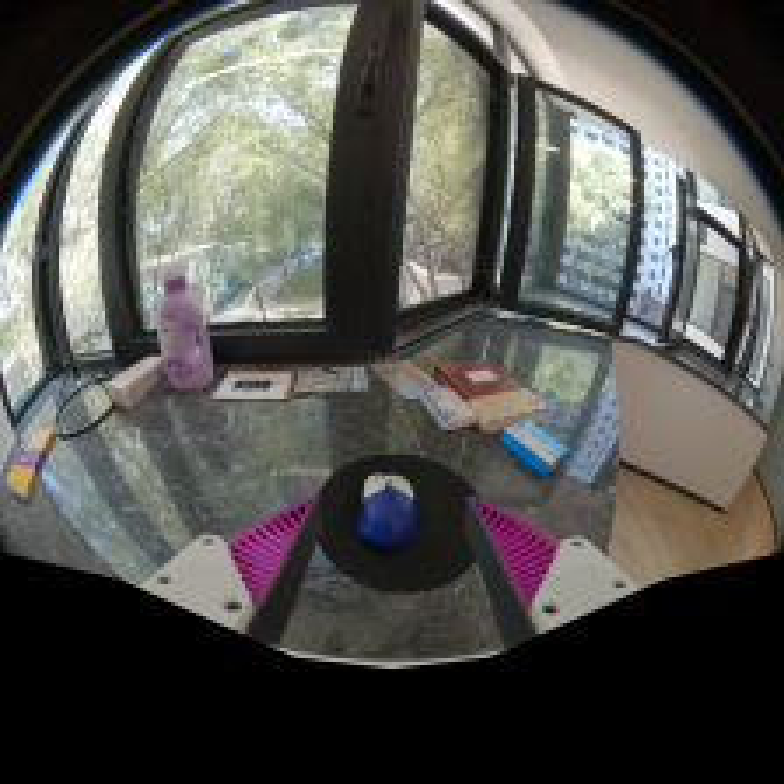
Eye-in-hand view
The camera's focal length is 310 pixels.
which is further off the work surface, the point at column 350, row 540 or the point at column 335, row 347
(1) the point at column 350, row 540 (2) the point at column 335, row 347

2

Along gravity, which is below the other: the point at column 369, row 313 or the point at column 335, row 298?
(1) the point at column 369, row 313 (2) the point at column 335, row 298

1

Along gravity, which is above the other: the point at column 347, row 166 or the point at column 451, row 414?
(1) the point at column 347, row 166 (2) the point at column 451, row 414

1

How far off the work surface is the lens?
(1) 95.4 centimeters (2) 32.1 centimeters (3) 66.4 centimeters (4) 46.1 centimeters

2

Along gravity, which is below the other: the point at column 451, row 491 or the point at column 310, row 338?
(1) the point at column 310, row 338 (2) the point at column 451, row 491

2

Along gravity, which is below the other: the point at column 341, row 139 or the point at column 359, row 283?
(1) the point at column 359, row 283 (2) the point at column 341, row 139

1

